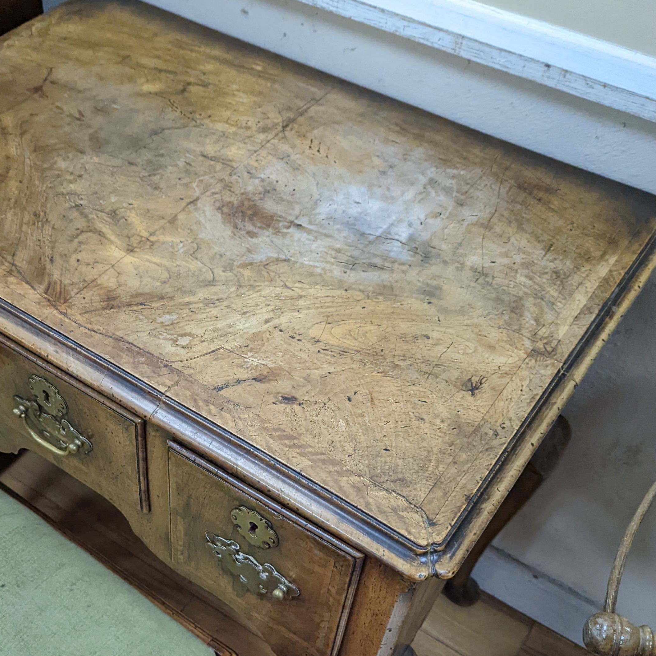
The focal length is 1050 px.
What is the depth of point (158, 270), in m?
0.816
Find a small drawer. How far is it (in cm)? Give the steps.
Location: (260, 558)
Edges: (169, 477), (341, 629)
Apparent size = sqrt((341 - 169)**2 + (629 - 477)**2) = 230 px
True size ~ 17.1 cm
Depth = focal length * true size / apparent size = 1050 * 17.1 / 230 = 78.1 cm
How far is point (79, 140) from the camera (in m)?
0.921
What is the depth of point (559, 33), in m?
0.892
